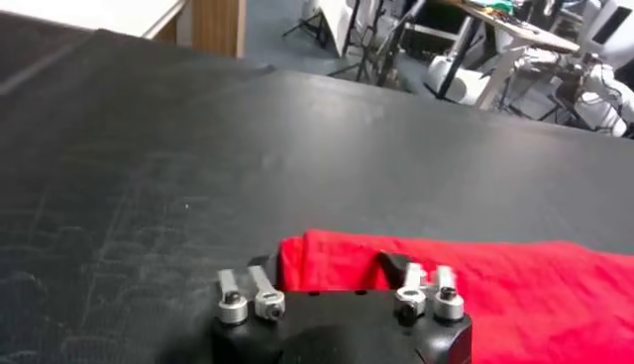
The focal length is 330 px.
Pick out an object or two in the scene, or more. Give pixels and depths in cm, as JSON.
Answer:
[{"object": "shirt", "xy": [476, 286], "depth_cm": 23.3}]

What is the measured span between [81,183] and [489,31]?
3023 mm

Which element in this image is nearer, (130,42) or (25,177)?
(25,177)

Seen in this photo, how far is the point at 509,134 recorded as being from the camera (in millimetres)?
498

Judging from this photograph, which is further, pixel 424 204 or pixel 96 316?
pixel 424 204

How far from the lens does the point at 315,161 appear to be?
1.067ft

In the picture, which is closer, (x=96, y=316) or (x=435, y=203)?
(x=96, y=316)

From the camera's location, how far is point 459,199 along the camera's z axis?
338 millimetres

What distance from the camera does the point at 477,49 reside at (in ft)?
8.749

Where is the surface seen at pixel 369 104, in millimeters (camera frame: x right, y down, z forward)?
(73, -110, 454)

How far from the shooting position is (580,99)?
5.539 ft

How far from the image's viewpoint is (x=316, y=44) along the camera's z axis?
303.8 centimetres

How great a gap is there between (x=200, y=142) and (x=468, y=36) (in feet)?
7.479

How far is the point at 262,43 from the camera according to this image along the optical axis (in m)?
2.744

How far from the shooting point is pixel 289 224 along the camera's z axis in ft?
0.836

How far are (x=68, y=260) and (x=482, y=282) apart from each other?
0.273m

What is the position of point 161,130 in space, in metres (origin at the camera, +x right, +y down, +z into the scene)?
(-0.146, -0.050, 0.304)

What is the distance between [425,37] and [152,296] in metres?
3.927
